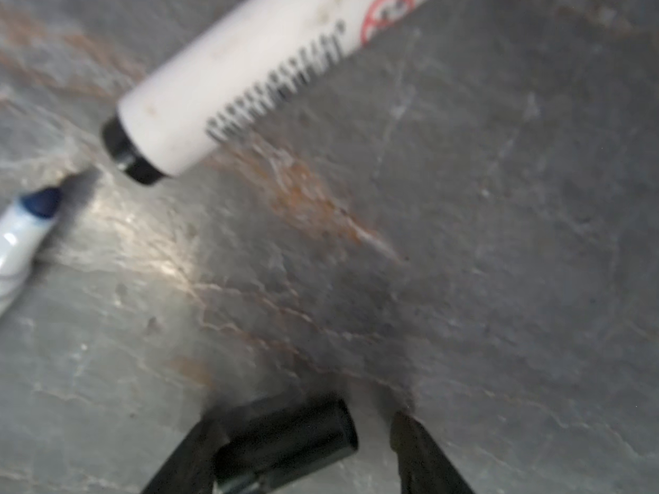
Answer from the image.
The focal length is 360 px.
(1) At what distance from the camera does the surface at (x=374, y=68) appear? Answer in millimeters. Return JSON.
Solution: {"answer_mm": 64}
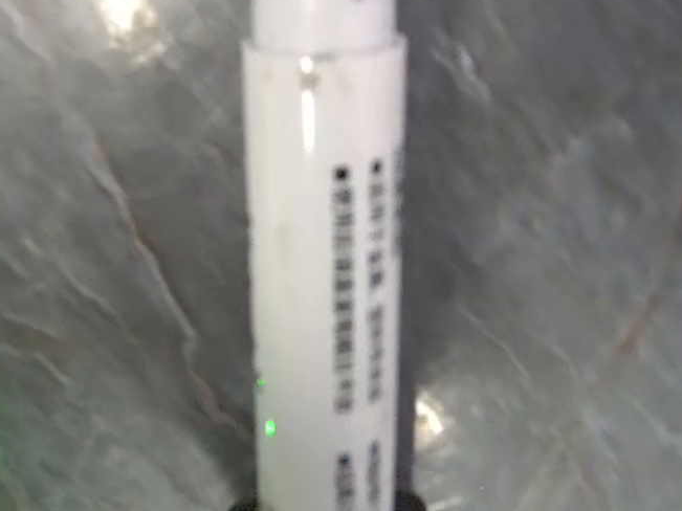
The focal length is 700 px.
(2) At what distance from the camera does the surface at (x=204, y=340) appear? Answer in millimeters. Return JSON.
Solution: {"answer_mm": 94}
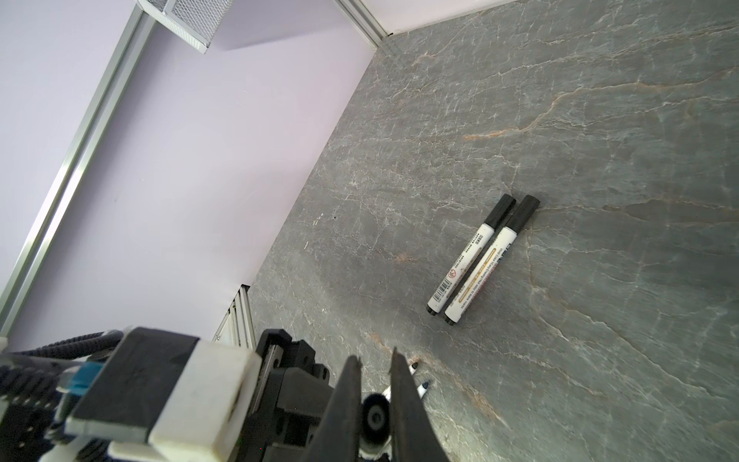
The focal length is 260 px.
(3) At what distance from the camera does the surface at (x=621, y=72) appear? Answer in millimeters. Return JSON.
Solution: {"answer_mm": 231}
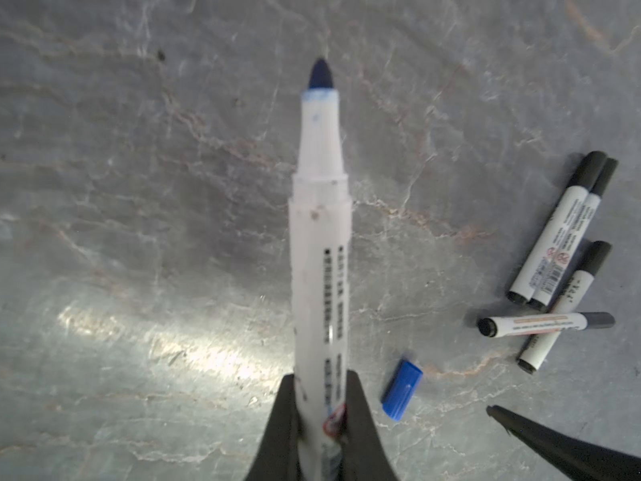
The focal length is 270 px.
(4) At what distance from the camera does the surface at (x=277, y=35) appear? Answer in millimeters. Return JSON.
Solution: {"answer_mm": 121}
